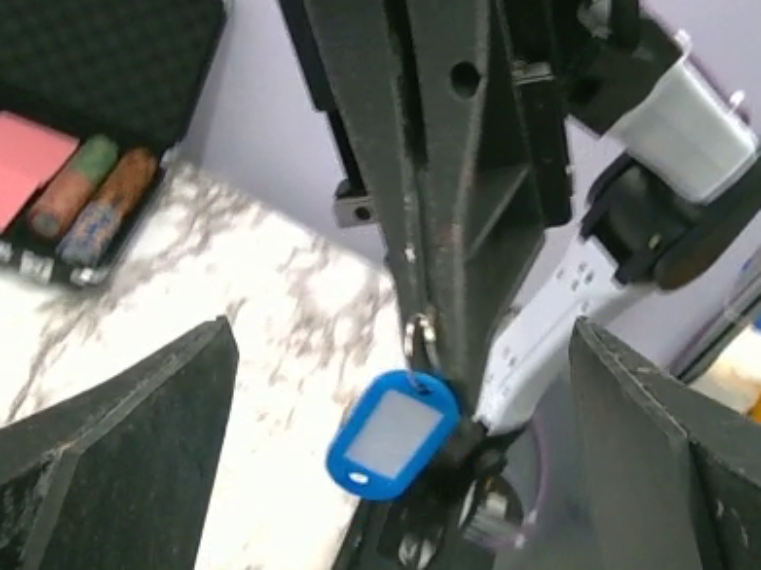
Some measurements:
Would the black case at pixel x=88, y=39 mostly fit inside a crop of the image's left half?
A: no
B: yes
B
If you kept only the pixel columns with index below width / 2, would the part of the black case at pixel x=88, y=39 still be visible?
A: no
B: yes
B
